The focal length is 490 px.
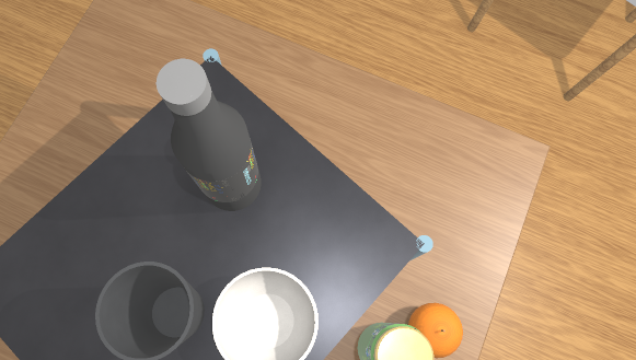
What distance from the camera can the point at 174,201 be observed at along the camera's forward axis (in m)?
0.504

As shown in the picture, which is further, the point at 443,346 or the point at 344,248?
the point at 443,346

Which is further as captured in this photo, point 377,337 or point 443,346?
point 443,346

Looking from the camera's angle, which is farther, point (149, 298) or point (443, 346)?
point (443, 346)

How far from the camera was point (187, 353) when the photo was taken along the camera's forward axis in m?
0.465

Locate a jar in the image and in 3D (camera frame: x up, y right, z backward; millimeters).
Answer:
(396,353), at (-183, 83, -521)

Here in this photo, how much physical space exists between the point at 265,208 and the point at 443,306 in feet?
0.938

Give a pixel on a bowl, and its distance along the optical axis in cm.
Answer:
(265, 323), 47.2 cm

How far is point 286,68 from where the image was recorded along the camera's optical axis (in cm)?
77.4

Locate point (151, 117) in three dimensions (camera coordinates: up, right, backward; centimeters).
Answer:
(6.8, -18.1, -52.8)

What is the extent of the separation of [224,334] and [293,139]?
0.210 meters

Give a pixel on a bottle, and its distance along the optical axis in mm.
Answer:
(209, 137), 339 mm

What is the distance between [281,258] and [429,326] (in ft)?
0.783

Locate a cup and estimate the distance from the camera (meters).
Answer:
(147, 312), 0.459 meters

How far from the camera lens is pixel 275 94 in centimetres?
76.1

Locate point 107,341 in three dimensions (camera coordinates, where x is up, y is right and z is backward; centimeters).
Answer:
(-12.3, -16.0, -36.7)

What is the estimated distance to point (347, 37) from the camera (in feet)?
5.373

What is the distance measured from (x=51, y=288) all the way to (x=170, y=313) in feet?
0.400

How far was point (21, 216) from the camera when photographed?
27.39 inches

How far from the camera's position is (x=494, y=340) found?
1.395 metres

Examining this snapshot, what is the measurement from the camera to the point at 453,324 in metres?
0.620
